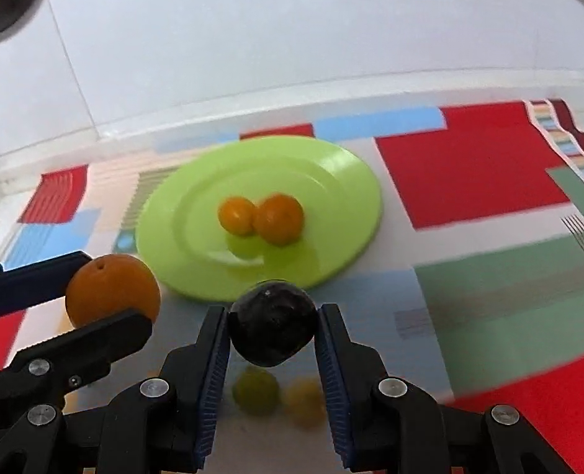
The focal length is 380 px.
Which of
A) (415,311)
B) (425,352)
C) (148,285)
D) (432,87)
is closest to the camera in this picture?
(148,285)

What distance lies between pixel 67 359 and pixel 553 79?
1.894ft

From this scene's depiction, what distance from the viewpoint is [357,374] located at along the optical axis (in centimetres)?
8.4

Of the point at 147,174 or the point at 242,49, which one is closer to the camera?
the point at 242,49

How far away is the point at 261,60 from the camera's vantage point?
15.47 inches

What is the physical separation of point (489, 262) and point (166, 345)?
0.251 metres

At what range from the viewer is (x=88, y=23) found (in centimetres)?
33.8

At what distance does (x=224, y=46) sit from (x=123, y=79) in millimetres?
128

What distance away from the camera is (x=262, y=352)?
114 millimetres

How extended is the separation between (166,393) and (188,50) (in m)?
0.396

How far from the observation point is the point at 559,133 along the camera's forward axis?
37.8cm

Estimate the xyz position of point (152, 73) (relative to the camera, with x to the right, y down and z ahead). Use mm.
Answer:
(-160, -188, 392)

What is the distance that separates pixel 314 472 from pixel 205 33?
0.410 meters

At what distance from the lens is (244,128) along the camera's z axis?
43.1cm

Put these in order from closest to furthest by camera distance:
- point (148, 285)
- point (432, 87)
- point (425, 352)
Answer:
point (148, 285) → point (425, 352) → point (432, 87)

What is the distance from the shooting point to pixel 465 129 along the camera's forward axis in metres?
0.398

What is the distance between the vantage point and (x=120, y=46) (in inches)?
14.31

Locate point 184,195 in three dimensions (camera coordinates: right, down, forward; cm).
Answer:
(-10.6, -4.1, 36.7)

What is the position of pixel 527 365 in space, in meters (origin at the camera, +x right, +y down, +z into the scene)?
(0.154, 0.085, 0.205)

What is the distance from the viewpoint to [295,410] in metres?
0.196

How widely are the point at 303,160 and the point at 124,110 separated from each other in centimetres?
23.4

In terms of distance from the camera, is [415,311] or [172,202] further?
[172,202]

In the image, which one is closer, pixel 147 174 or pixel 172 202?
pixel 172 202
